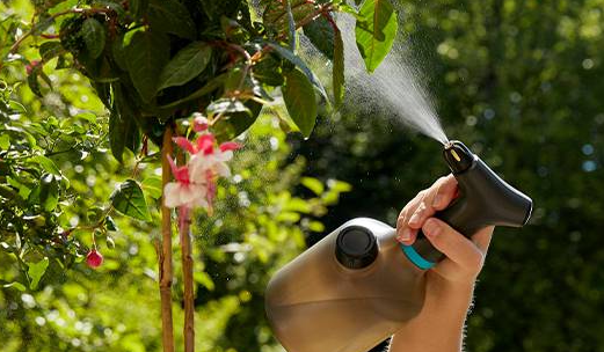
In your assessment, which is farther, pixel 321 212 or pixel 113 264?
pixel 321 212

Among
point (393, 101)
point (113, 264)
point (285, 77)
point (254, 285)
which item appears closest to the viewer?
point (285, 77)

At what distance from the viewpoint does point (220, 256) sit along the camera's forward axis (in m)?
3.84

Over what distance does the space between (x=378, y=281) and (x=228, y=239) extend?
2.65m

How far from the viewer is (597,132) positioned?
1259 centimetres

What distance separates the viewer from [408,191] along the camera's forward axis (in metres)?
10.6

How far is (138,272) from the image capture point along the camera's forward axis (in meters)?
3.29

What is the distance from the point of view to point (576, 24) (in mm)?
12737

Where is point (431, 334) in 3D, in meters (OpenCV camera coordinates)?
(0.20, 0.25, 2.09)

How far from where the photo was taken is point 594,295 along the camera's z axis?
483 inches

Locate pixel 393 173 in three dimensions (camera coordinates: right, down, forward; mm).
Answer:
(808, -27, 11921)

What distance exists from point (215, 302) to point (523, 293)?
5.79m

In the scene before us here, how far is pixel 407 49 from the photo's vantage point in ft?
6.09

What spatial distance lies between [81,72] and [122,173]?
4.94 feet

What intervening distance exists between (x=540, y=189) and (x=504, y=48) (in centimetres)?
144

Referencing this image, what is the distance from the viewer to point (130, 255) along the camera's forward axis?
3.79m

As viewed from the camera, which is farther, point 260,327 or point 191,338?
point 260,327

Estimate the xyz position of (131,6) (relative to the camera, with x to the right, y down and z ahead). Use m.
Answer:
(-0.18, -0.18, 1.48)

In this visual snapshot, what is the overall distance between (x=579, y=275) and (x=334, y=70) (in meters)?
11.2

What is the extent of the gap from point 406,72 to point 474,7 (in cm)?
1112

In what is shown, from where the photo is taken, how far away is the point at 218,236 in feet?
13.6

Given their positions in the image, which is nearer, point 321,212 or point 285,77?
point 285,77

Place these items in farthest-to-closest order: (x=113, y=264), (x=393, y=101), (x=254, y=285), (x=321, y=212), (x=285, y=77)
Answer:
(x=254, y=285)
(x=321, y=212)
(x=113, y=264)
(x=393, y=101)
(x=285, y=77)
